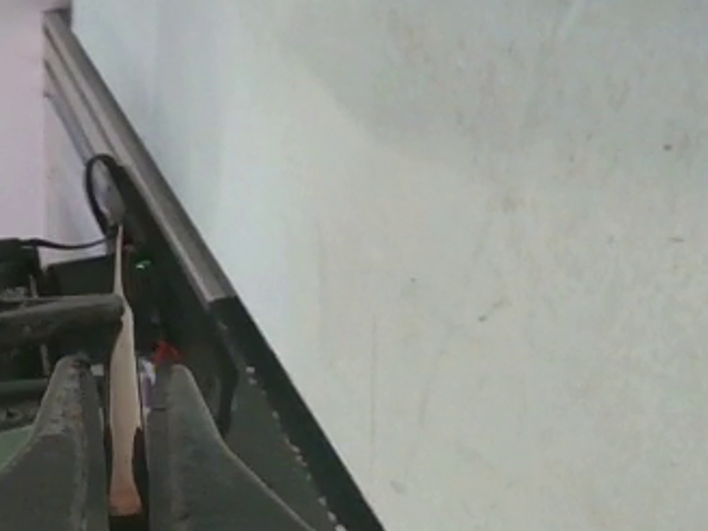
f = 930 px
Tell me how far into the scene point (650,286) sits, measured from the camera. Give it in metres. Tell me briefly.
That's 0.227m.

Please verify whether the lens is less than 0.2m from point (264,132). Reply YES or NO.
NO

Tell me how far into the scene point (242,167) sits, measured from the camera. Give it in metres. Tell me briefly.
About 0.417m from the camera.

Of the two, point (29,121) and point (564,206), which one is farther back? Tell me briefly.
Point (29,121).

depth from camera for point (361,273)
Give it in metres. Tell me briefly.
0.338m, roughly.

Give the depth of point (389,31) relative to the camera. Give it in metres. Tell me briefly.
Depth: 0.300m.

